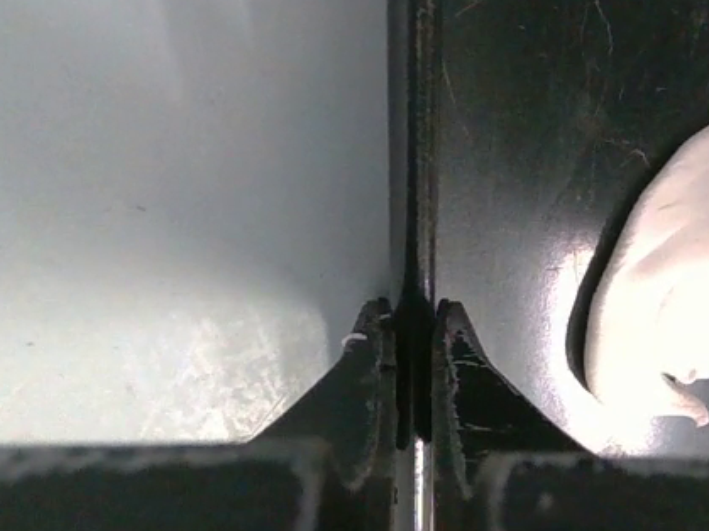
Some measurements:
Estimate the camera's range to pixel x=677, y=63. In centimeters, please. Around 14.9 centimeters
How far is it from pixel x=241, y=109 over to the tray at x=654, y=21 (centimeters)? Around 8.5 centimeters
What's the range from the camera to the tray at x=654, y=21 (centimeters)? Around 14.1 centimeters
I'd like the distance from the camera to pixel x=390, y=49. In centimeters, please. Around 12.6 centimeters
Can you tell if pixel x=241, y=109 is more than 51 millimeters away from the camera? Yes
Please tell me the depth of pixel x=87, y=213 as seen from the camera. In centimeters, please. Around 12.2 centimeters
